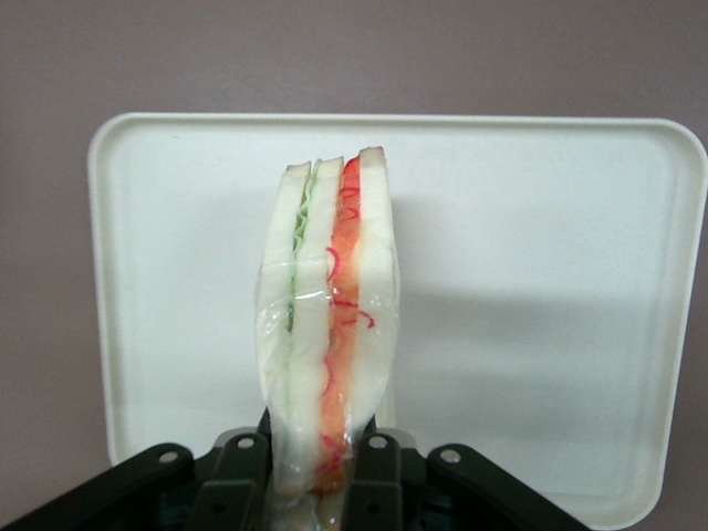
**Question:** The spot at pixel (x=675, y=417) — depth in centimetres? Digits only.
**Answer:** 28.4

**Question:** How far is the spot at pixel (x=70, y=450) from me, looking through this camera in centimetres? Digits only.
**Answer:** 32.4

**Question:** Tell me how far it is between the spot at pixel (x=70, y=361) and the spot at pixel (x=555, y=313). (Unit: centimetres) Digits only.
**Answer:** 34.4

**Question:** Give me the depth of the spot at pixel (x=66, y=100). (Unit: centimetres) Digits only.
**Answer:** 28.3

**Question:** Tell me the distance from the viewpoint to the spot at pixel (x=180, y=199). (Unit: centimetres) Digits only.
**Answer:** 28.7

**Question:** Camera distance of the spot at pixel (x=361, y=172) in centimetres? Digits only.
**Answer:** 18.9

